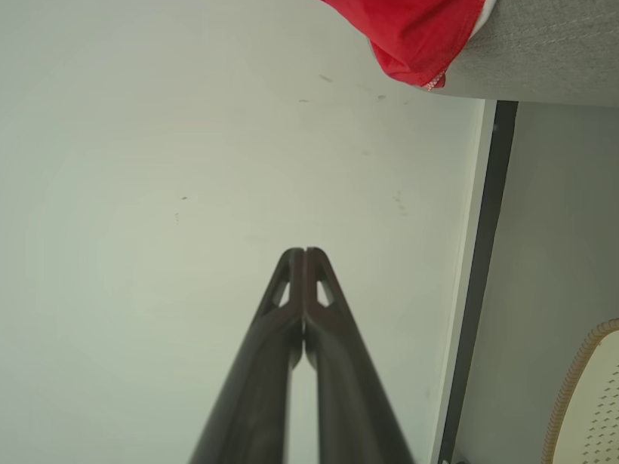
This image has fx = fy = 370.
What's the depth of point (382,118) in this frame?
1: 32.7 centimeters 2: 17.7 centimeters 3: 111.1 centimeters 4: 60.3 centimeters
4
Find the depth of point (500,376).
1: 72.4 centimeters 2: 45.6 centimeters
1
camera to point (21,299) distance pls
1: 66.6 centimeters 2: 128.9 centimeters
1
Distance of point (500,376) relative to point (374,137)?
1: 35.0 centimeters 2: 87.1 centimeters 3: 22.2 centimeters 4: 55.2 centimeters
4
depth from camera for point (469,60)
1: 39.2 centimeters 2: 26.3 centimeters
2
I'd like the distance from the camera to point (374,137).
1: 98.9 centimeters 2: 61.3 centimeters
2
distance from camera to point (231,347)?
1: 146.9 centimeters 2: 285.5 centimeters 3: 554.9 centimeters 4: 75.6 centimeters
4
